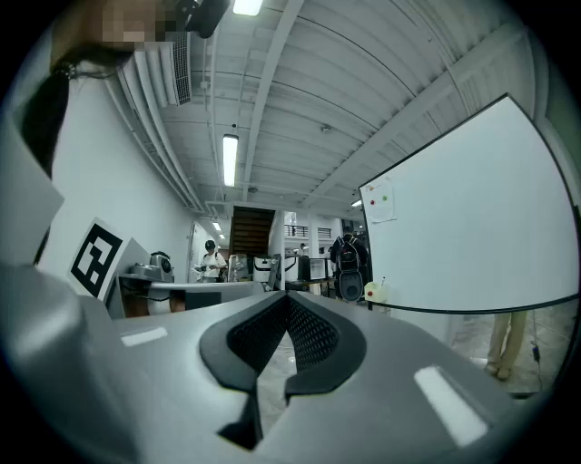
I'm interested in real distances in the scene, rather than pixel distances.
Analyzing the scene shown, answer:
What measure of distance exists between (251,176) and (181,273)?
283.2cm

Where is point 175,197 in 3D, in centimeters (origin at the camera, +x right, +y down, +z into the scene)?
(-248.0, -70.7, 239.9)

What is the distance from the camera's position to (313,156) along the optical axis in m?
2.026

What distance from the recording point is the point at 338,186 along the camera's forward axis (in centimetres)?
282.3

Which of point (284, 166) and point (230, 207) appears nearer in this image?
point (284, 166)

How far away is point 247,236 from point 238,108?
347.3 cm

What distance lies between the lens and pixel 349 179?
2589 mm

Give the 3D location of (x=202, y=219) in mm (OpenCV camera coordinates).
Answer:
(-2765, -319, 3872)

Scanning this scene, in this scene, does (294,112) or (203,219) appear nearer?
(294,112)

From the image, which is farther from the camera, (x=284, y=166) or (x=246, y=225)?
(x=246, y=225)

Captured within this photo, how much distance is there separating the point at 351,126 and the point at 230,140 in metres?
1.487

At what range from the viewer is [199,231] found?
384.0cm

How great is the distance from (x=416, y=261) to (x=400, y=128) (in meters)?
1.660

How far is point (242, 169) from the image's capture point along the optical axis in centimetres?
221.4

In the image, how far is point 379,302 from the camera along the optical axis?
64.6 centimetres

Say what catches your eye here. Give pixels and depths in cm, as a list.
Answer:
- holder (374, 293): 67.7 cm

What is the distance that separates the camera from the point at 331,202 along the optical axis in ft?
11.662

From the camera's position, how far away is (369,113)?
3.942 feet
